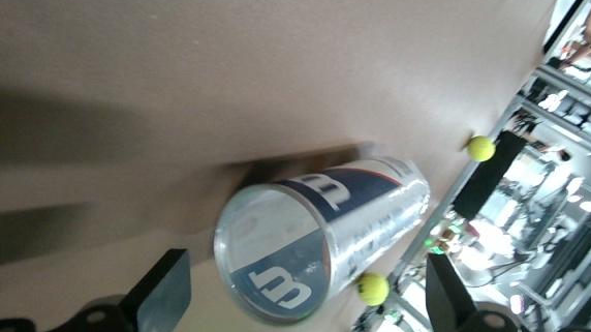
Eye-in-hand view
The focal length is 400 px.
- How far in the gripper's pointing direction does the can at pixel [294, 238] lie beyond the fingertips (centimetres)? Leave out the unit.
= 5.4
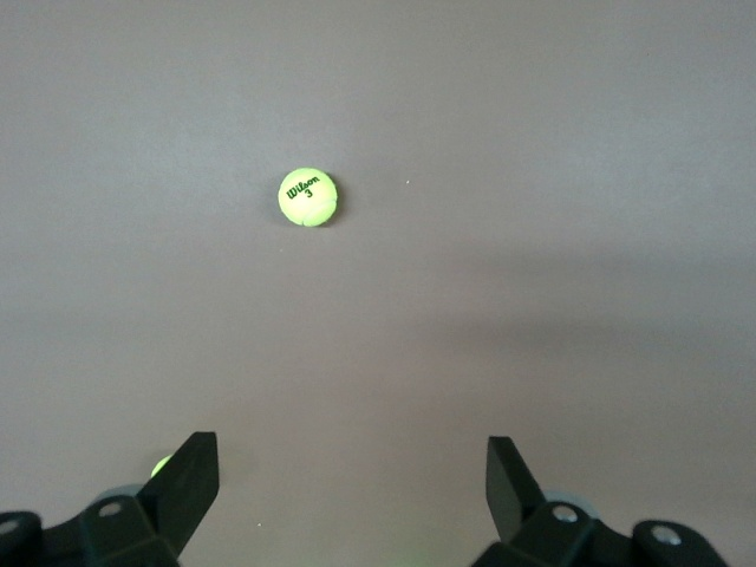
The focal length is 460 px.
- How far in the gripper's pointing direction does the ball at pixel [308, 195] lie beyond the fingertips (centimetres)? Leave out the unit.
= 37.4
